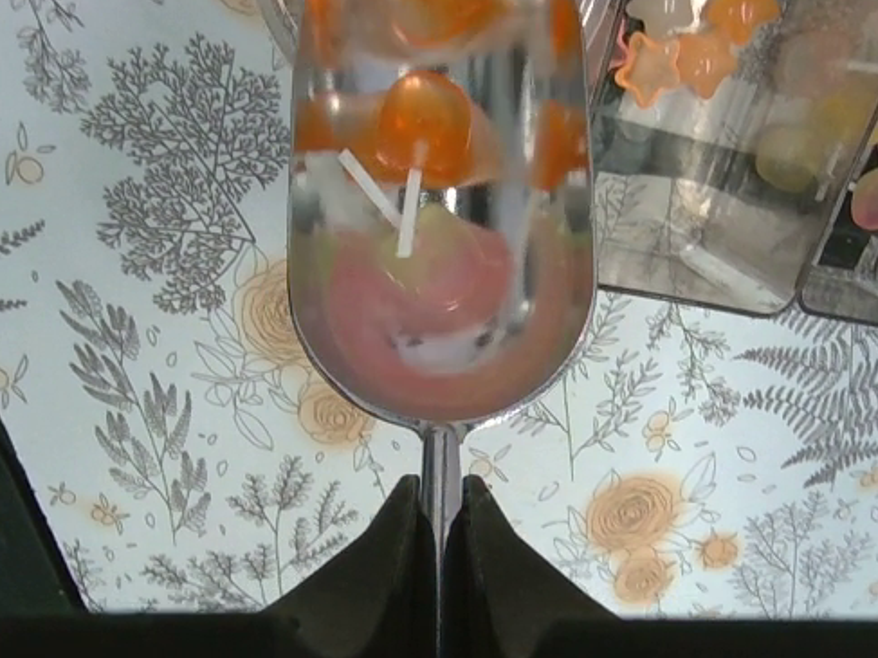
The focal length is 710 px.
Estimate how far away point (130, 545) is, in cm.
27.9
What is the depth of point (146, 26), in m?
0.199
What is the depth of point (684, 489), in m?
0.315
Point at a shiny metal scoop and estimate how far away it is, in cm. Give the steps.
Pixel: (442, 278)
Endpoints: (289, 256), (594, 256)
Size in the image = 594 − 289 = 305 px
Physical size ≈ 5.7 cm
Distance from the camera = focal length × physical size ÷ size in the image = 710 × 5.7 ÷ 305 = 13.3 cm
